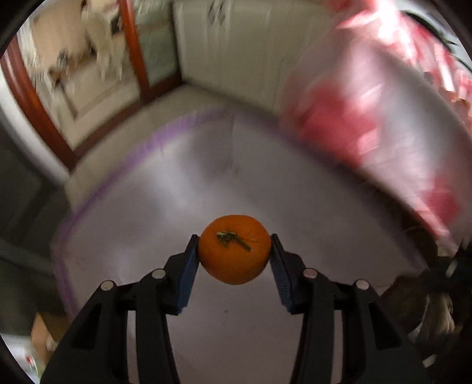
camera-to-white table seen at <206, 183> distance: 10 inches
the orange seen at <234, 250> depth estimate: 4 inches
